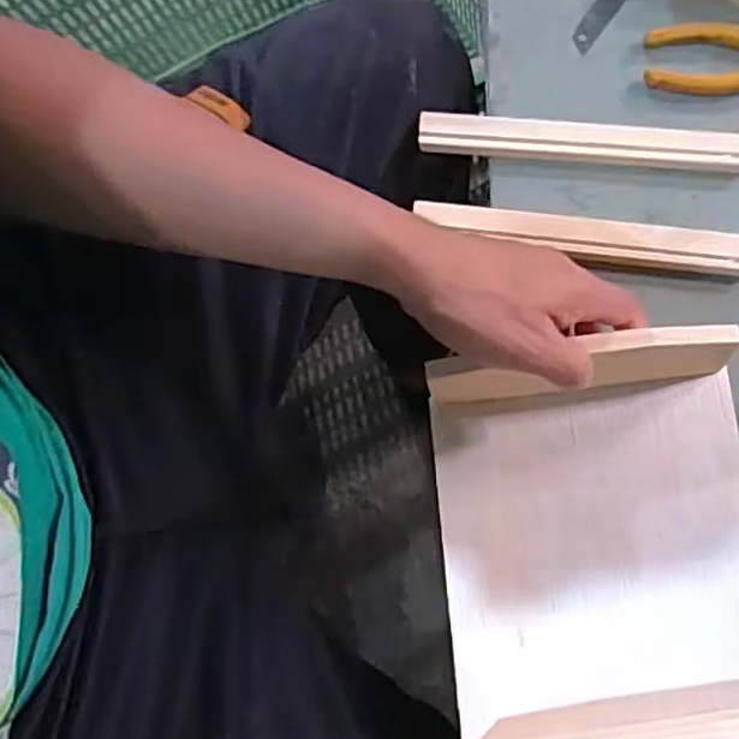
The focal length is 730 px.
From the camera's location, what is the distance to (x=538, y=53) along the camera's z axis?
509 millimetres

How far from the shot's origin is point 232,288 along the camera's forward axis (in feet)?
1.53

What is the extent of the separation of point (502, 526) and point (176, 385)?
21.5cm

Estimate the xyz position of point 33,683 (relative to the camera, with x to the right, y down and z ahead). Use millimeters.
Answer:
(-155, 151, 392)

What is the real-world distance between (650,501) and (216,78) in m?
0.39

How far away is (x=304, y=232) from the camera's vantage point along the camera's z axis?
1.207 feet

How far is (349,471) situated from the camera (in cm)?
96.0

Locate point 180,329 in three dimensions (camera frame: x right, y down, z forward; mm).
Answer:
(-105, -23, 467)

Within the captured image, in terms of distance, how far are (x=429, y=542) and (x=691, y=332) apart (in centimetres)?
59.3

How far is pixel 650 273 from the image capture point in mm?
456

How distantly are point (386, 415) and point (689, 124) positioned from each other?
0.58 m

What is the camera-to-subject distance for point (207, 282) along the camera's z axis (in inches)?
18.14

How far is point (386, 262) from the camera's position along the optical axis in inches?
14.11

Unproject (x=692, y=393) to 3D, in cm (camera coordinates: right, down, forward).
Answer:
(20.3, 1.5, 42.5)

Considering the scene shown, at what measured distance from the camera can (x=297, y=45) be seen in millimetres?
498

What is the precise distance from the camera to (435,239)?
371 mm

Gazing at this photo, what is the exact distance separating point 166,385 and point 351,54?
9.57 inches

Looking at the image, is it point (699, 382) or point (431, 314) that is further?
point (699, 382)

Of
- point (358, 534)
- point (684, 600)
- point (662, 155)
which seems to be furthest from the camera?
point (358, 534)

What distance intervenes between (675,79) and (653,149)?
0.06m

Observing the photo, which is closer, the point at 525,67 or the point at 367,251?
the point at 367,251

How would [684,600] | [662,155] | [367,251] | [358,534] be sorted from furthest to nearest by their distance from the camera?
[358,534] → [662,155] → [684,600] → [367,251]

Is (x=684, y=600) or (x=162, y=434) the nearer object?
(x=684, y=600)
